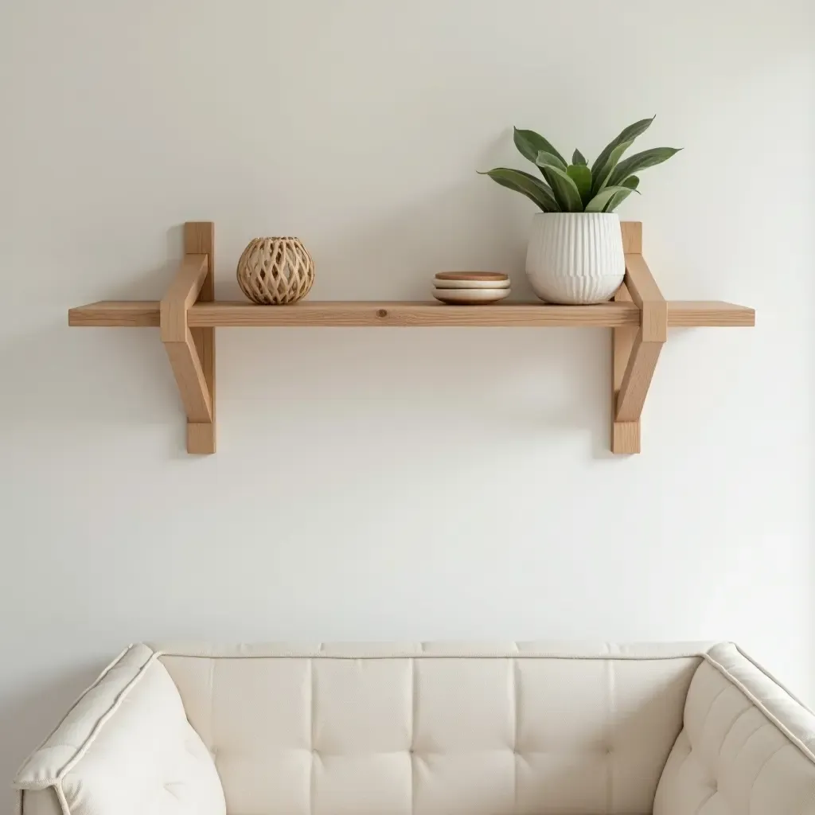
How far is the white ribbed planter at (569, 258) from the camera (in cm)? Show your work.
Opposite edges: (526, 258), (624, 258)
Physical size ≈ 17.4 cm
Size in pixels = 624 − 526 = 98 px
Focal length ≈ 980 px
Distance from the camera = focal length × physical size / size in pixels = 980 × 17.4 / 98 = 174.0 cm
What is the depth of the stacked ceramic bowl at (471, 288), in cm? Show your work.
Opposite edges: (432, 290), (510, 290)
Physical size ≈ 13.7 cm
Size in pixels = 510 − 432 = 78 px
Distance from the camera = focal length × physical size / size in pixels = 980 × 13.7 / 78 = 172.1 cm
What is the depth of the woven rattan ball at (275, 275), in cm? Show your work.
Opposite edges: (236, 271), (314, 271)
Physical size ≈ 13.8 cm
Size in pixels = 314 − 236 = 78 px
Distance from the camera = focal length × physical size / size in pixels = 980 × 13.8 / 78 = 173.4 cm
